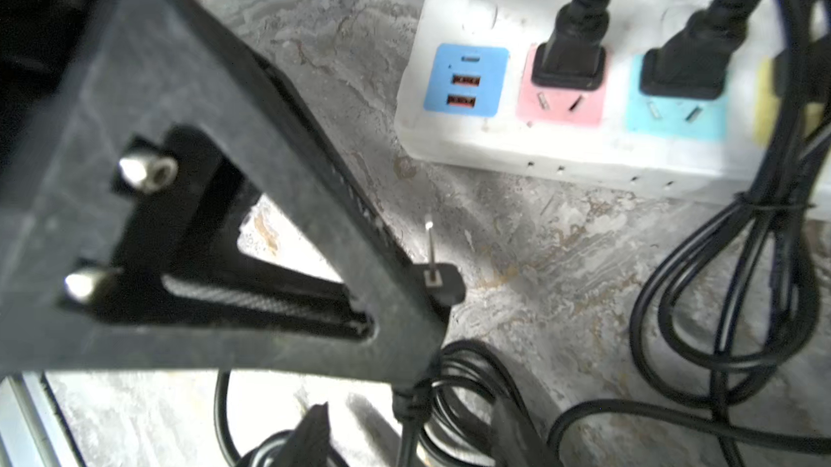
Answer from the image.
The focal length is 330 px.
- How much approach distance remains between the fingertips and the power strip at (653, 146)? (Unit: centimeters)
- ~6.8 cm
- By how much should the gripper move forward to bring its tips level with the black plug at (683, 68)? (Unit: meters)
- ~0.072 m
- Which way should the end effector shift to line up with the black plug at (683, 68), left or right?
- right
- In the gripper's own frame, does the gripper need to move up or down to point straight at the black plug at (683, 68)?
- up
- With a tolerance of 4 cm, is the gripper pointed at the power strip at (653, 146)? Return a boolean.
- false
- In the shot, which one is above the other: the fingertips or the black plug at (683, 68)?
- the black plug at (683, 68)
